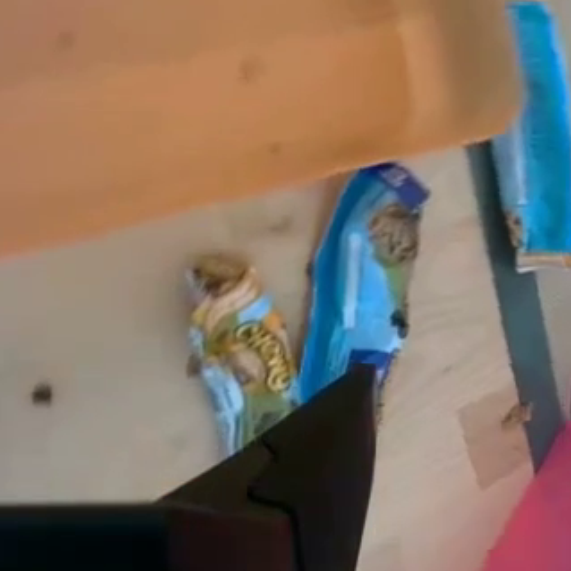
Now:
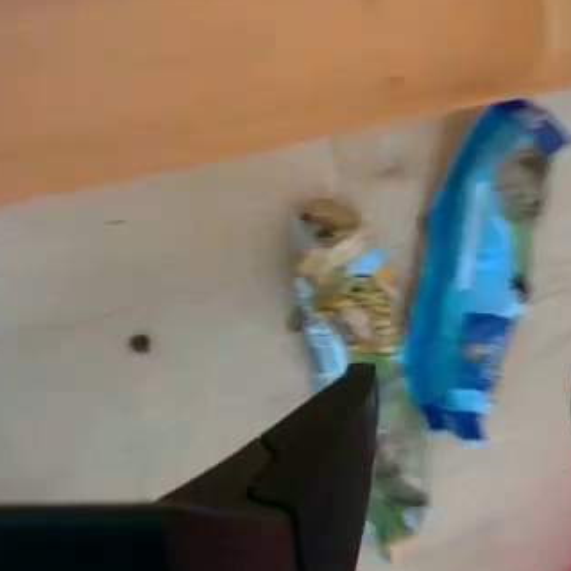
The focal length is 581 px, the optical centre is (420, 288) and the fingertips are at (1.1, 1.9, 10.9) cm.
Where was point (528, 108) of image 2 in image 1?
[395, 168]
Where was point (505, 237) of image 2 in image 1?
[382, 280]
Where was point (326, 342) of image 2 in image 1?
[222, 383]
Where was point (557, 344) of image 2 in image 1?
[440, 373]
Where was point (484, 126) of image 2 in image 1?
[357, 185]
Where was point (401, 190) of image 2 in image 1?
[288, 244]
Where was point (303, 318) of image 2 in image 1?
[199, 363]
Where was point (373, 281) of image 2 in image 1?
[262, 325]
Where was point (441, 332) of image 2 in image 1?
[329, 367]
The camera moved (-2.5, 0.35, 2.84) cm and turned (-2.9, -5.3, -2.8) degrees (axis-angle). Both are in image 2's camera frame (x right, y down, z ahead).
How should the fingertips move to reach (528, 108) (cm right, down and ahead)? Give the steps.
Same point in image 1: (395, 168)
Lens distortion: small
Without the rotation = (395, 168) rotated by (2.9, 5.3, 2.8) degrees = (455, 137)
Parallax in x = 455 - 528 = -73 px
Pixels from centre = 455 - 420 = 35 px
Depth = (focal length * move right - pixels from centre * move ahead) / parallax = (581 * (-2.5) - 35 * 2.84) / (-73) = (-1452.5 - 99.4) / (-73) = -1551.9 / (-73) = 21.3 cm
Right of the camera = (x - centre x) * depth / focal length = (528 - 420) * 21.3 / 581 = 4.0 cm
Down from the camera = (y - centre y) * depth / focal length = (108 - 288) * 21.3 / 581 = -6.6 cm
Offset = (right, down, depth) - fingertips = (4.0, -6.6, 21.3) - (1.1, 1.9, 10.9) = (2.9, -8.5, 10.4) cm
Between the fingers? no
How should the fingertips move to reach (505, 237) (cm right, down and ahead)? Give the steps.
Same point in image 1: (382, 280)
Lens distortion: small
Without the rotation = (382, 280) rotated by (2.9, 5.3, 2.8) degrees = (437, 250)
Parallax in x = 437 - 505 = -68 px
Pixels from centre = 437 - 420 = 17 px
Depth = (focal length * move right - pixels from centre * move ahead) / parallax = (581 * (-2.5) - 17 * 2.84) / (-68) = (-1452.5 - 48.28) / (-68) = -1500.78 / (-68) = 22.1 cm
Right of the camera = (x - centre x) * depth / focal length = (505 - 420) * 22.1 / 581 = 3.2 cm
Down from the camera = (y - centre y) * depth / focal length = (237 - 288) * 22.1 / 581 = -1.9 cm
Offset = (right, down, depth) - fingertips = (3.2, -1.9, 22.1) - (1.1, 1.9, 10.9) = (2.1, -3.8, 11.2) cm
Between the fingers? no
